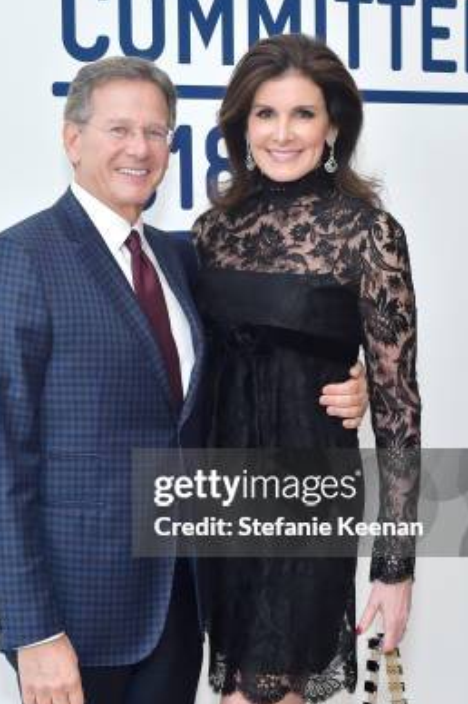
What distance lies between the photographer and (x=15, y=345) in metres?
2.20

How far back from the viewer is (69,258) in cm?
230

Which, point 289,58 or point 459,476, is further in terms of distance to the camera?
point 459,476

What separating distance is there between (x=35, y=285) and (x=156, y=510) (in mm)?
459

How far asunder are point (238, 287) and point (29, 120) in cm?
79

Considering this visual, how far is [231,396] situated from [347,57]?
1249mm

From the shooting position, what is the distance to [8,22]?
298cm

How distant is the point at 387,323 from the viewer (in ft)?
8.17

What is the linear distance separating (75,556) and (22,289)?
0.46 metres

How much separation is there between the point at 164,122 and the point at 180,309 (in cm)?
34

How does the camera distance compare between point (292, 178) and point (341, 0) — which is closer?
point (292, 178)

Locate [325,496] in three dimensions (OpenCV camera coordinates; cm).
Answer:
(17, 27, 256)

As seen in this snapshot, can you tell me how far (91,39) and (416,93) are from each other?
35.8 inches

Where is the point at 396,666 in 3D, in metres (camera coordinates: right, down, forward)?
(0.31, 0.61, 2.67)

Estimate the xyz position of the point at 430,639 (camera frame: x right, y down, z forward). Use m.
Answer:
(0.53, 0.78, 3.75)

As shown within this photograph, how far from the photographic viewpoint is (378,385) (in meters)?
2.56

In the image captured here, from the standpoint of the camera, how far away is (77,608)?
235 centimetres

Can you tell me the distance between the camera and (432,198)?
360 cm

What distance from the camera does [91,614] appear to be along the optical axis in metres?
2.36

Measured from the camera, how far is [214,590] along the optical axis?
2.57 m

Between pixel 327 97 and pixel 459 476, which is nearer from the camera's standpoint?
pixel 327 97
